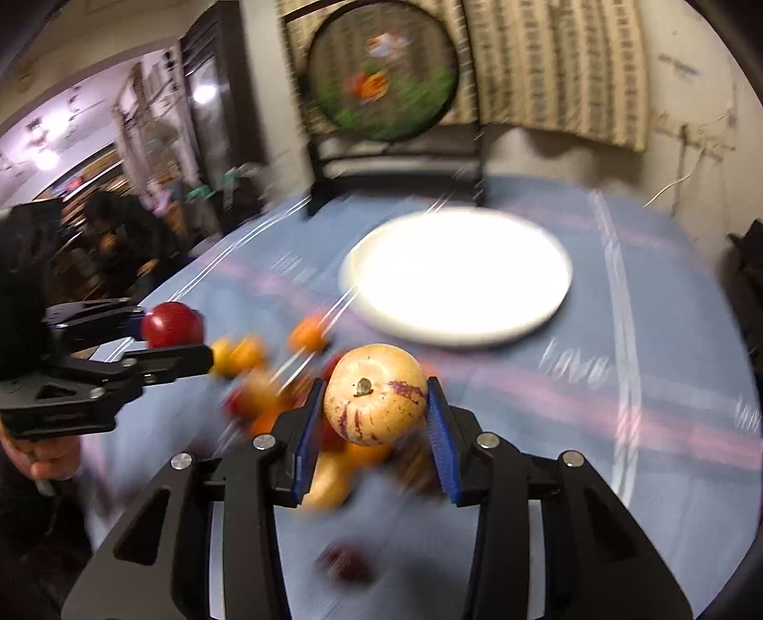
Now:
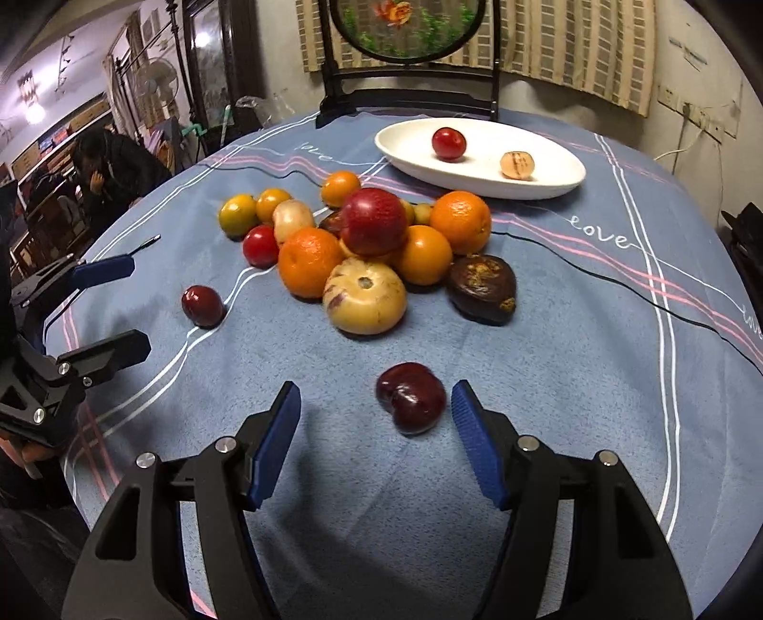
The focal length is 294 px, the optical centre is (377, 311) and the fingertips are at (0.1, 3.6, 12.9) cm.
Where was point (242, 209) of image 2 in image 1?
[221, 360]
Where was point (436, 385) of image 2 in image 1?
[366, 560]
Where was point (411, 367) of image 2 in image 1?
[349, 542]
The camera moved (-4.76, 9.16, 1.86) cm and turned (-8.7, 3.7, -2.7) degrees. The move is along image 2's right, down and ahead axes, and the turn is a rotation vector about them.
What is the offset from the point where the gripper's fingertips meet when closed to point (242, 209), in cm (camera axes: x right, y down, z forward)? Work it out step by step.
Match in image 1: (221, 360)
Lens distortion: too large to triangulate
Depth by eye ≈ 23.3 cm
Right of the camera ≈ -12.2 cm
Down from the camera ≈ -9.2 cm
From the fingertips = (right, down, depth) - fingertips = (-12.2, -9.2, 23.3) - (0.1, 3.6, 12.9) = (-12.3, -12.8, 10.4) cm
Is that point where the fingertips would close? no
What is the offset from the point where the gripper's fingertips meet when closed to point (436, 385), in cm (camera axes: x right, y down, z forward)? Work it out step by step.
Match in image 1: (366, 560)
Lens distortion: too large to triangulate
Depth by eye ≈ 12.2 cm
Right of the camera = (x - centre x) · depth / focal length = (436 - 377) · 12.2 / 294 = 2.4 cm
Down from the camera = (y - centre y) · depth / focal length = (385 - 311) · 12.2 / 294 = 3.1 cm
From the fingertips = (right, down, depth) - fingertips = (2.4, 3.1, 12.2) - (0.1, 3.6, 12.9) = (2.3, -0.5, -0.7) cm
Is that point where the fingertips would close? maybe
